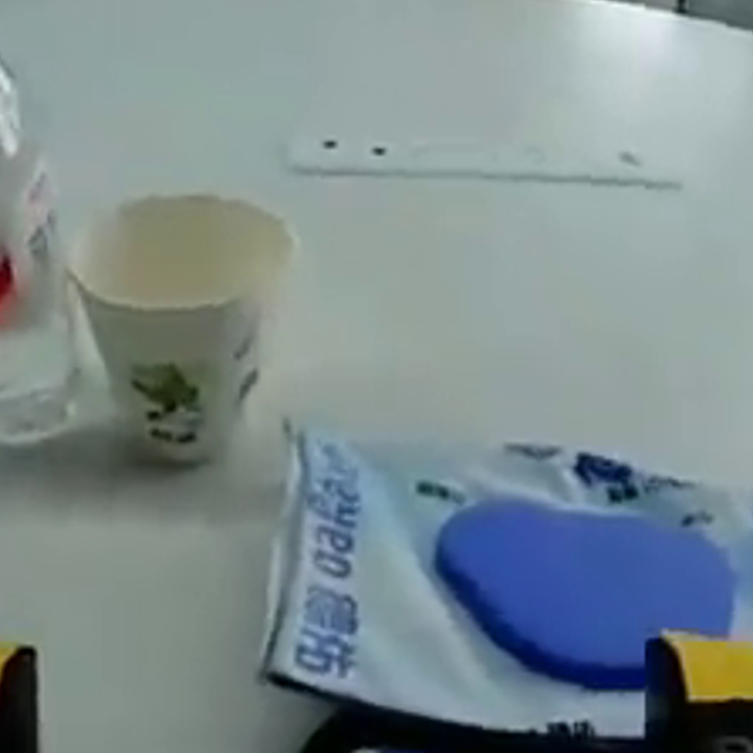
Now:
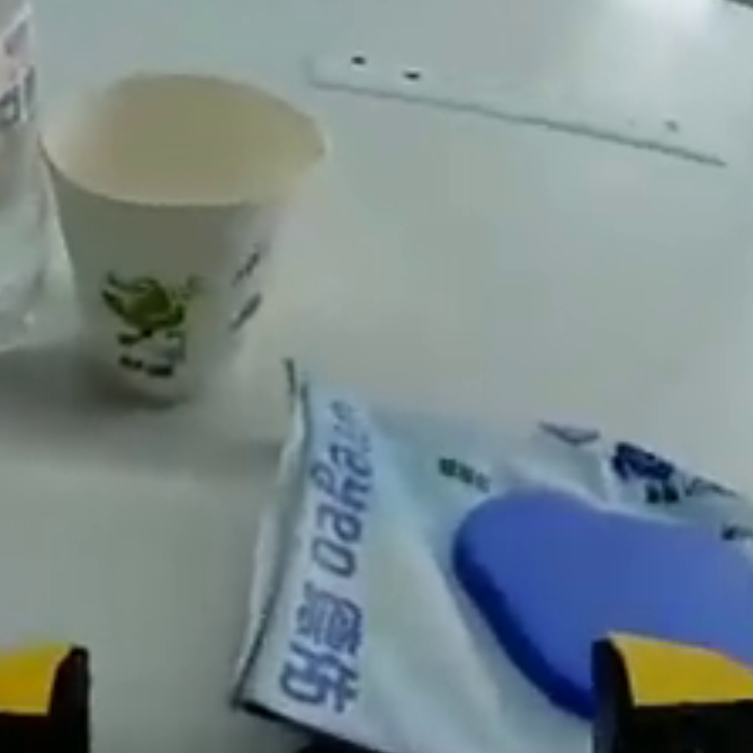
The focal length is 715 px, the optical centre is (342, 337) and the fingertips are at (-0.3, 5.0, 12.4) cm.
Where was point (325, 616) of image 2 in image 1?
[328, 608]
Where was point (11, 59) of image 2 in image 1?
[36, 204]
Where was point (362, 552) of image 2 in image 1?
[356, 559]
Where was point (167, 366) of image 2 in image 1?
[190, 434]
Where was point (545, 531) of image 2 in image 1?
[515, 532]
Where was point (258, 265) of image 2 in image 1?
[251, 346]
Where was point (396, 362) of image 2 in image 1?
[384, 408]
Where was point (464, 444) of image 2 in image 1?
[440, 468]
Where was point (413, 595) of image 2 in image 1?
[401, 589]
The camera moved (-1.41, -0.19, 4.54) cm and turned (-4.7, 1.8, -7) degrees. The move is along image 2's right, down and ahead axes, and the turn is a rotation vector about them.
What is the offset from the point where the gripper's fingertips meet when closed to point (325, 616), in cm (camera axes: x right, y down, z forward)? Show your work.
In image 1: (328, 608)
Lens distortion: large, but it mostly cancels out here
With the camera's turn undone = (328, 608) rotated by (4.7, -1.8, 7) degrees = (278, 538)
Parallax in y = 538 - 616 = -78 px
Pixels from centre = 538 - 337 = 201 px
Depth = (focal length × move down - pixels from centre × move ahead) / parallax = (715 × (-0.19) - 201 × 4.54) / (-78) = (-135.85 - 912.54) / (-78) = -1048.39 / (-78) = 13.4 cm
Right of the camera ≈ -0.3 cm
Down from the camera ≈ 5.6 cm
Offset = (right, down, depth) - fingertips = (-0.3, 5.6, 13.4) - (-0.3, 5.0, 12.4) = (0.0, 0.6, 1.0) cm
Between the fingers? maybe
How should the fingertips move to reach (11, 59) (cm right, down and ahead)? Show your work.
In image 1: (36, 204)
Lens distortion: too large to triangulate
Estimated depth ≈ 15.2 cm
Right of the camera ≈ -8.1 cm
Down from the camera ≈ -6.8 cm
Offset = (right, down, depth) - fingertips = (-8.1, -6.8, 15.2) - (-0.3, 5.0, 12.4) = (-7.8, -11.8, 2.8) cm
Between the fingers? no
